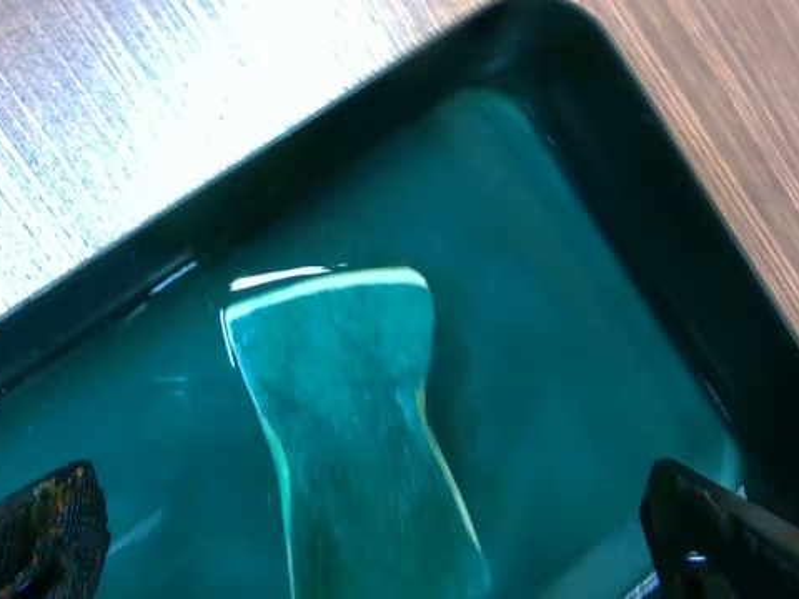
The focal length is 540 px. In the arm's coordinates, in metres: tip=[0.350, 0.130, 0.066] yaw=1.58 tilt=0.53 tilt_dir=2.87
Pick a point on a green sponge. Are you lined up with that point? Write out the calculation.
Green sponge: pixel (332, 335)
Spot straight below the gripper: (344, 442)
Error right in the picture ≈ -0.004 m
Error up in the picture ≈ 0.027 m
Picture right, in the arm's axes = (cos(yaw), sin(yaw)) = (cos(1.58), sin(1.58)) = (-0.009, 1.000)
Picture up, in the arm's axes = (-sin(yaw), cos(yaw)) = (-1.000, -0.009)
Move = error right * picture right + error up * picture up = -0.004 * (-0.009, 1.000) + 0.027 * (-1.000, -0.009) = (-0.027, -0.004) m
New position = tip + move = (0.350, 0.130) + (-0.027, -0.004) = (0.323, 0.126) m
Length of the move = sqrt((-0.027)^2 + (-0.004)^2) = 0.027 m
Lined up (within 0.02 m)? 0.027 >= 0.02, so no
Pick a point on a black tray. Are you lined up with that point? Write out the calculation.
Black tray: pixel (528, 50)
Spot straight below the gripper: (344, 442)
Error right in the picture ≈ 0.054 m
Error up in the picture ≈ 0.112 m
Picture right, in the arm's axes = (cos(yaw), sin(yaw)) = (cos(1.58), sin(1.58)) = (-0.009, 1.000)
Picture up, in the arm's axes = (-sin(yaw), cos(yaw)) = (-1.000, -0.009)
Move = error right * picture right + error up * picture up = 0.054 * (-0.009, 1.000) + 0.112 * (-1.000, -0.009) = (-0.112, 0.053) m
New position = tip + move = (0.350, 0.130) + (-0.112, 0.053) = (0.238, 0.183) m
Length of the move = sqrt((-0.112)^2 + 0.053^2) = 0.124 m
Lined up (within 0.02 m)? 0.124 >= 0.02, so no
